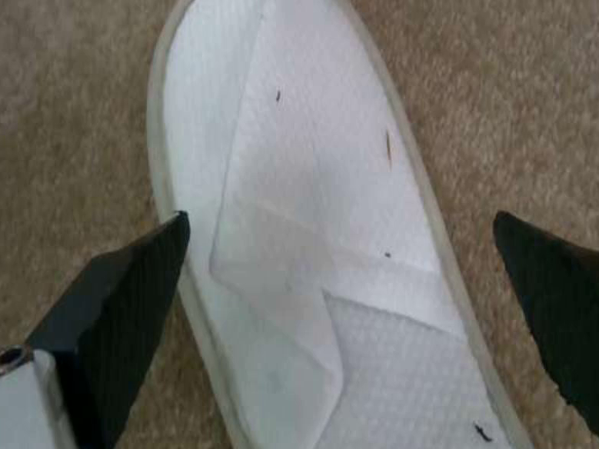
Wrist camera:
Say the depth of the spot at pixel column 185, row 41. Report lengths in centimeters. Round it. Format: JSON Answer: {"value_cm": 17}
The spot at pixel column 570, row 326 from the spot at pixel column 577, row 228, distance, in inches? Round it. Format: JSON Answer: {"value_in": 4}
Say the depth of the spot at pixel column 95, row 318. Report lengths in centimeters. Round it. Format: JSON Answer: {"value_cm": 8}
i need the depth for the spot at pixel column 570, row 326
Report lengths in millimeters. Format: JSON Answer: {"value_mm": 87}
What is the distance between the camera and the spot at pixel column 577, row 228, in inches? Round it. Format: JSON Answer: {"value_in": 7}
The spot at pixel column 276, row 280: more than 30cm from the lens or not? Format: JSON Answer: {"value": false}
